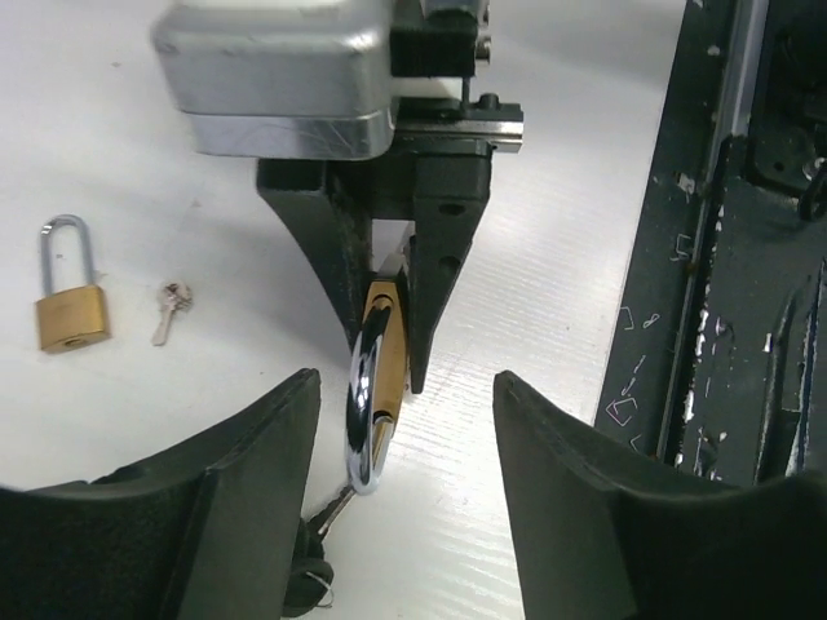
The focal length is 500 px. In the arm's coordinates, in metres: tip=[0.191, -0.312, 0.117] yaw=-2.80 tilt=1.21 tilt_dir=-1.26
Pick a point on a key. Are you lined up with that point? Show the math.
Key: at (176, 296)
Where the gripper would land if lowered vertically: (396, 408)
Offset right in the picture: about -0.111 m
Offset up in the picture: about 0.062 m
Picture right, in the arm's axes = (cos(yaw), sin(yaw)) = (cos(-2.80), sin(-2.80)) = (-0.942, -0.335)
Picture up, in the arm's axes = (-sin(yaw), cos(yaw)) = (0.335, -0.942)
Move = offset right * picture right + offset up * picture up = -0.111 * (-0.942, -0.335) + 0.062 * (0.335, -0.942) = (0.125, -0.021) m
New position = tip + move = (0.191, -0.312) + (0.125, -0.021) = (0.316, -0.333) m
Distance to move = sqrt(0.125^2 + (-0.021)^2) = 0.127 m
Lined up (within 0.02 m)? 0.127 >= 0.02, so no
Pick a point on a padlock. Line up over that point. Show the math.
Padlock: at (73, 317)
Where the gripper would land if lowered vertically: (396, 408)
Offset right in the picture: about -0.155 m
Offset up in the picture: about 0.048 m
Picture right, in the arm's axes = (cos(yaw), sin(yaw)) = (cos(-2.80), sin(-2.80)) = (-0.942, -0.335)
Picture up, in the arm's axes = (-sin(yaw), cos(yaw)) = (0.335, -0.942)
Move = offset right * picture right + offset up * picture up = -0.155 * (-0.942, -0.335) + 0.048 * (0.335, -0.942) = (0.162, 0.007) m
New position = tip + move = (0.191, -0.312) + (0.162, 0.007) = (0.353, -0.305) m
Distance to move = sqrt(0.162^2 + 0.007^2) = 0.162 m
Lined up before the move (within 0.02 m)? 0.162 >= 0.02, so no
